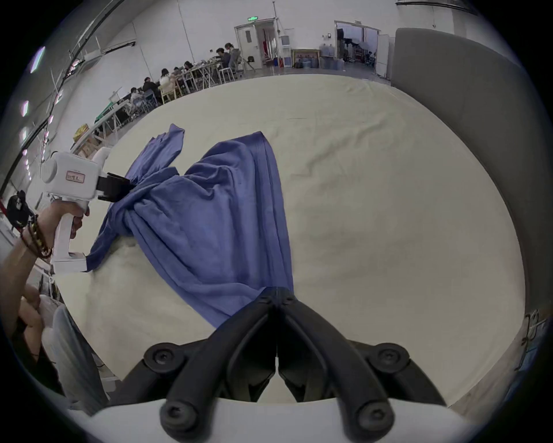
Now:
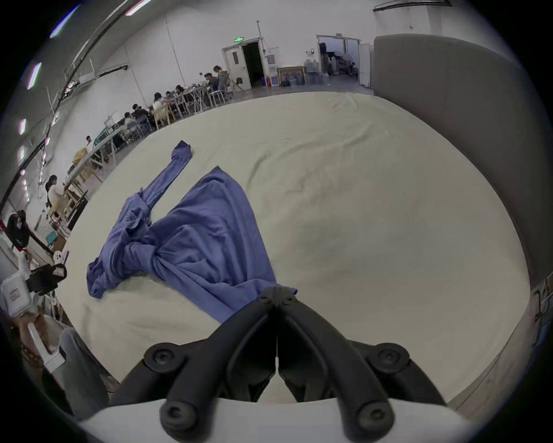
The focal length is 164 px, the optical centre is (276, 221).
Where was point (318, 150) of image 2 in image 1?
[330, 133]
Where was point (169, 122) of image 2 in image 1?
[176, 97]
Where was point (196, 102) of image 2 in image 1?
[205, 78]
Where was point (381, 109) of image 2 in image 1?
[397, 100]
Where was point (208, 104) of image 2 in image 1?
[217, 81]
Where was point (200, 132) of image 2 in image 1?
[206, 108]
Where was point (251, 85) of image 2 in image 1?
[263, 64]
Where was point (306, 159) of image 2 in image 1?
[317, 142]
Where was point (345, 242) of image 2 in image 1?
[353, 238]
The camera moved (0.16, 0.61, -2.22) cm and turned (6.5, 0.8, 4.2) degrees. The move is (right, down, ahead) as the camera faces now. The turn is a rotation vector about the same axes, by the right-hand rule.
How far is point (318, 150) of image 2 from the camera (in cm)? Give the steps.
Match in image 1: (330, 133)
Lens distortion: too large to triangulate
Depth ≈ 36.3 cm
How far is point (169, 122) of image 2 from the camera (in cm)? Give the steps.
Match in image 1: (176, 97)
Lens distortion: too large to triangulate
Depth ≈ 380.2 cm
